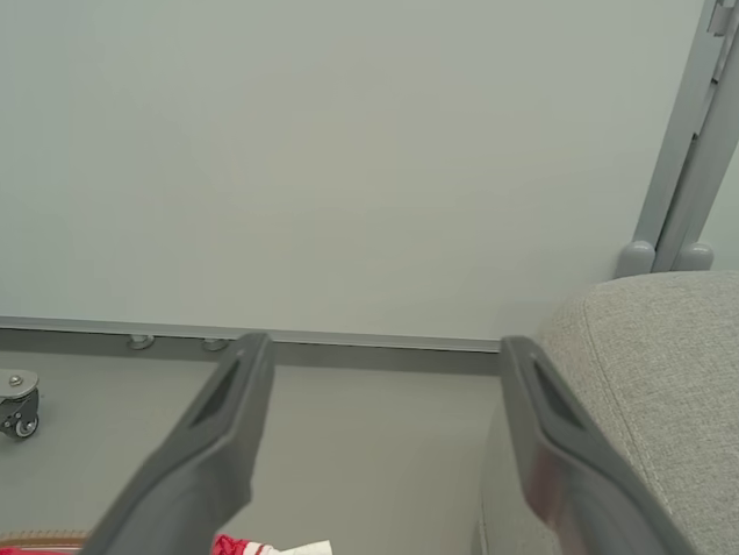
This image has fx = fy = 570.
| depth reading for the point at (511, 12) (cm) | 57 |
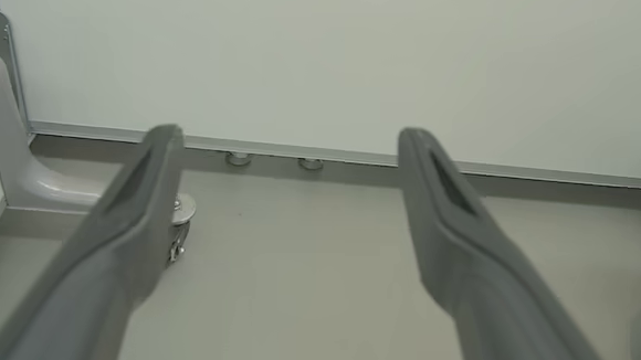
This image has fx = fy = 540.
| depth reading for the point at (518, 77) (cm) | 70 |
